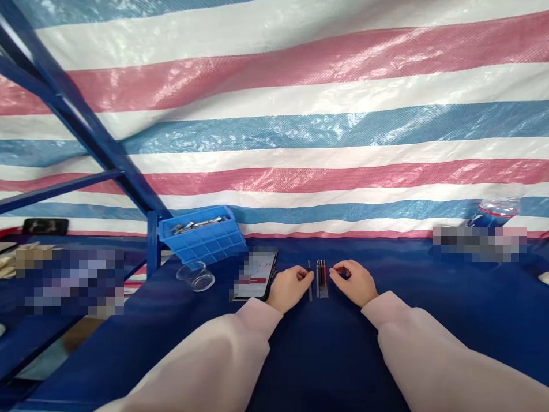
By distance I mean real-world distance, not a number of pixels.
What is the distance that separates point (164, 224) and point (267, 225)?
0.775 ft

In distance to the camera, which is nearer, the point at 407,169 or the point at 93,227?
the point at 407,169

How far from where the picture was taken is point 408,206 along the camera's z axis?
1.383ft

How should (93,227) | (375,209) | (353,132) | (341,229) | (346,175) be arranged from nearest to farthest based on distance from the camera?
(353,132)
(346,175)
(375,209)
(341,229)
(93,227)

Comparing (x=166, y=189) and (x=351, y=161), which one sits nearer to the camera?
(x=351, y=161)

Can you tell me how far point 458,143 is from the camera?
0.286m

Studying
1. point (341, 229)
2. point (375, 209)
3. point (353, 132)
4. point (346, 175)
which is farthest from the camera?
point (341, 229)

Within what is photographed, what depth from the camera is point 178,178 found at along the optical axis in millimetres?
470

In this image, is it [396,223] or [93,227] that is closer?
[396,223]

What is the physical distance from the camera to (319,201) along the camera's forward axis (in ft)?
1.429

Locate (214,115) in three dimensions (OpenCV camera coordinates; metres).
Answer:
(-0.110, -0.227, 0.377)

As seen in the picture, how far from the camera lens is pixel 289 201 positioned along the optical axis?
17.36 inches

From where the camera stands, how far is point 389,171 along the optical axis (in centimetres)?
35.6

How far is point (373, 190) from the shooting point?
1.299 ft

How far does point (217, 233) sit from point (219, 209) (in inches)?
3.69

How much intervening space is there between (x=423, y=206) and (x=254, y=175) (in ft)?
1.422

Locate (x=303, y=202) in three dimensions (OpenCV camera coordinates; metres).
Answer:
(0.070, -0.011, 0.439)

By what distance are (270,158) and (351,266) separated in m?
0.346

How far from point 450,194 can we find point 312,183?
1.116 ft

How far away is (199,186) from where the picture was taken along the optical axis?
1.555ft

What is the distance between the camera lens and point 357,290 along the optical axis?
32.2 centimetres

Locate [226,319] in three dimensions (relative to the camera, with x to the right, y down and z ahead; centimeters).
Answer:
(-7.1, 23.0, 30.5)

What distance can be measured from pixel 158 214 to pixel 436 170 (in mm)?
686
